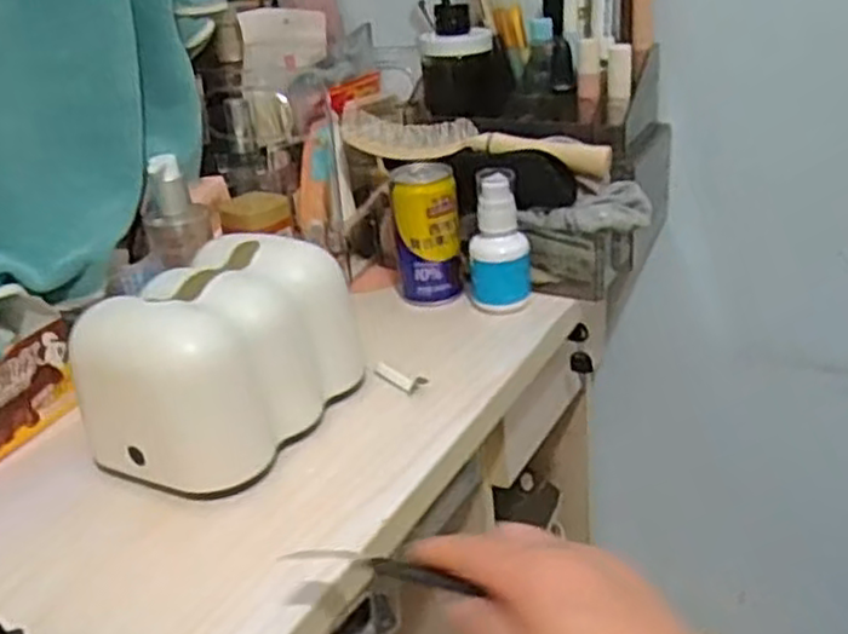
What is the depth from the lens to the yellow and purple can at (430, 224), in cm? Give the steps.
Opposite edges: (420, 162), (435, 303)
Real size across the view ≈ 12.6 cm
Size in pixels = sqrt((435 - 420)^2 + (303 - 162)^2) = 142 px
Focal length ≈ 860 px
Distance from the camera = focal length * real size / size in pixels = 860 * 12.6 / 142 = 76.3 cm
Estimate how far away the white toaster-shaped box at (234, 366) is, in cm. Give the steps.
Opposite edges: (69, 362), (365, 362)
Real size across the view ≈ 20.5 cm
Size in pixels = 365 - 69 = 296 px
Distance from the camera = focal length * real size / size in pixels = 860 * 20.5 / 296 = 59.6 cm
